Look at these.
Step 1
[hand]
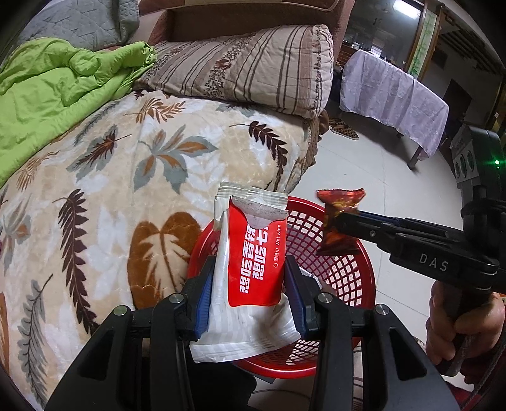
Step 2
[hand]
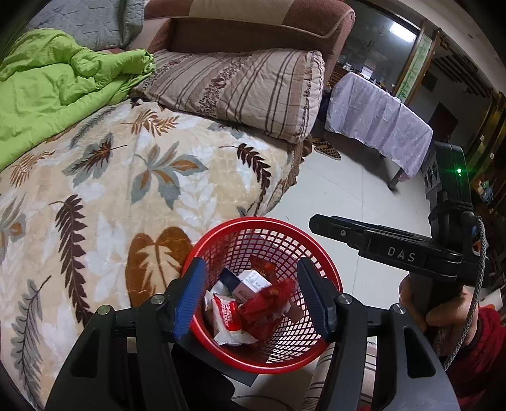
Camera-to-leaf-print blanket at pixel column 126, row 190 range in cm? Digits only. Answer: 25.1
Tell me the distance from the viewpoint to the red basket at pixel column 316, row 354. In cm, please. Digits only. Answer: 16.5
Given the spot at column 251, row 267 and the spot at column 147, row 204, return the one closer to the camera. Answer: spot at column 147, row 204
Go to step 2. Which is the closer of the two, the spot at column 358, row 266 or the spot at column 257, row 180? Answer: spot at column 257, row 180
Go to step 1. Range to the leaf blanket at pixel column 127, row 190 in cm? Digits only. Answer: 22.1
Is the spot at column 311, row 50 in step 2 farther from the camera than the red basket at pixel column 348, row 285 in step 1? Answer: yes
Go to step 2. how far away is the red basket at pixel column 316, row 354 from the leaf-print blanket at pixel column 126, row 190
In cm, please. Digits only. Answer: 33.6
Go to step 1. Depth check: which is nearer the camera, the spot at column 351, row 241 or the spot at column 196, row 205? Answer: spot at column 351, row 241
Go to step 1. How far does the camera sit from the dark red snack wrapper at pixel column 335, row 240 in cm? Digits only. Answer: 16.3
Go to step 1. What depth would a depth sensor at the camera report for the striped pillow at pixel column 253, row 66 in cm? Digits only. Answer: 38.1
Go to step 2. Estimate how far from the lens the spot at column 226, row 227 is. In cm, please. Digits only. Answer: 25.4
